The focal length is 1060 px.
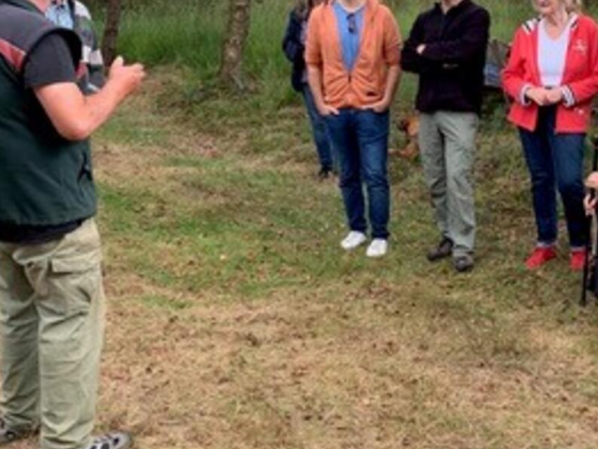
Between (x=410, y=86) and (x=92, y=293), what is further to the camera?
(x=410, y=86)

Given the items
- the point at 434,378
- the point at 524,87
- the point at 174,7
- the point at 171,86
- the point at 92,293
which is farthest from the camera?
the point at 174,7

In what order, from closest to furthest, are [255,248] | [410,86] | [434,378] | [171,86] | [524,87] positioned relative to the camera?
[434,378]
[524,87]
[255,248]
[410,86]
[171,86]

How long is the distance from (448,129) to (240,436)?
243 cm

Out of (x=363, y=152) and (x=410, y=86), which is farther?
(x=410, y=86)

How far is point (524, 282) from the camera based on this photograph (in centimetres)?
554

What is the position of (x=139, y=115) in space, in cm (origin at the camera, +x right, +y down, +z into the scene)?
(-167, -115, 1159)

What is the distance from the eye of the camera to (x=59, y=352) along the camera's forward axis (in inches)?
138

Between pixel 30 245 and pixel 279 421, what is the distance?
1132 mm

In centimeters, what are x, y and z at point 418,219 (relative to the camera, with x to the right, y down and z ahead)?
(79, -3, 698)

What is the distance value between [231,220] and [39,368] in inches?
139

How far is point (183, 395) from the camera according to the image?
13.8ft

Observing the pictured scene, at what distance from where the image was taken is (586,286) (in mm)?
5206

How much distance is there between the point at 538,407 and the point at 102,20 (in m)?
14.3

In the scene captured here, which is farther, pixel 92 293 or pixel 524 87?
pixel 524 87

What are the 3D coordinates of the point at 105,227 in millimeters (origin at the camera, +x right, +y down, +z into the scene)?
(-1171, 18, 6762)

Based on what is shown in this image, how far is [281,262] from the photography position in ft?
20.1

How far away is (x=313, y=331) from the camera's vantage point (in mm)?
4937

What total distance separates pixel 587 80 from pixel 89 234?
2809mm

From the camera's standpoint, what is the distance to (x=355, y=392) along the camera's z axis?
419 cm

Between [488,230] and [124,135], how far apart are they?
15.7ft

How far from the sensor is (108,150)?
31.0 ft

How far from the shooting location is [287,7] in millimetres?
14336
